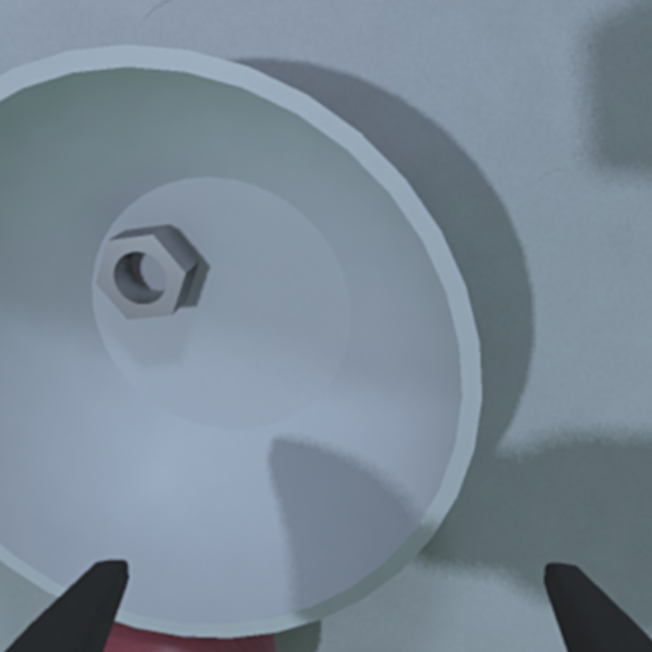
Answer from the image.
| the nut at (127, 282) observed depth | 15.5 cm. |
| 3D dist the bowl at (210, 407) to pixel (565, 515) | 7.8 cm. |
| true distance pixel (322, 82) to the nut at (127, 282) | 5.4 cm. |
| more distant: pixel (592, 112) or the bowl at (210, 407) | The bowl at (210, 407). |
